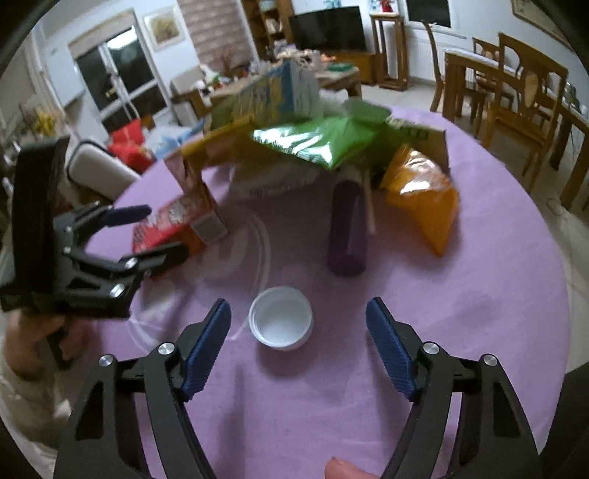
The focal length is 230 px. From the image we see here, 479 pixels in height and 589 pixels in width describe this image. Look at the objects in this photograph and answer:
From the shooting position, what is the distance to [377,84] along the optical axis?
7.659ft

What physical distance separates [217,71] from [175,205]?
3846mm

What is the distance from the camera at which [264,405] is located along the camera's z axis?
92mm

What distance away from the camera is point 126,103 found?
76.89 inches

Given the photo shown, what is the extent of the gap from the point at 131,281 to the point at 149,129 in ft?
9.250

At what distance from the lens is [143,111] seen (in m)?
2.227

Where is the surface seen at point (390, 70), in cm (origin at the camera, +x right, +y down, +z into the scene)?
(129.1, -239.8, 219.8)

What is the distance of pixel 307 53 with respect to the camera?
1.522 m

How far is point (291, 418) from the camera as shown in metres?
0.085

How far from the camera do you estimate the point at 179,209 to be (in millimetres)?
168

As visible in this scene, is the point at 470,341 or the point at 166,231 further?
the point at 166,231

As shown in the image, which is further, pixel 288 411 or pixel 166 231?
pixel 166 231

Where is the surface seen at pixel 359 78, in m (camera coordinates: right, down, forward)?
(0.573, -1.527, 1.587)

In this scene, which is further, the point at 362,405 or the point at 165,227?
the point at 165,227

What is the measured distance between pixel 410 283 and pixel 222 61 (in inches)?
161.42

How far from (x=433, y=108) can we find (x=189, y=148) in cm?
223.4

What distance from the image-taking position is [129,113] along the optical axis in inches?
81.75
